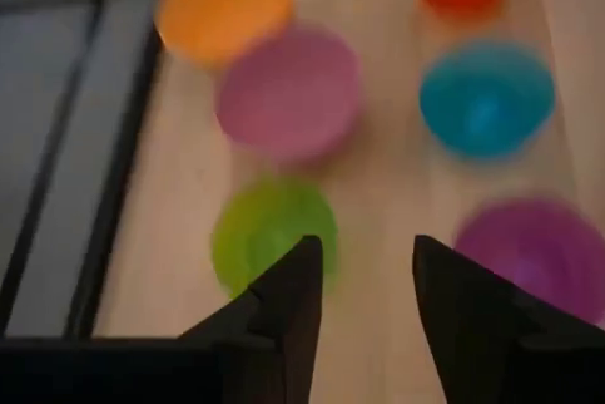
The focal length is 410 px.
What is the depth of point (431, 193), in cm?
38.7
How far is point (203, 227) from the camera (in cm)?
42.4
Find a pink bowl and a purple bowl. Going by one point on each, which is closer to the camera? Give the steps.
Pink bowl: pixel (289, 88), depth ≈ 41.8 cm
Purple bowl: pixel (526, 239), depth ≈ 35.1 cm
Depths: 35.1 < 41.8
Answer: purple bowl
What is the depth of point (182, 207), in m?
0.438
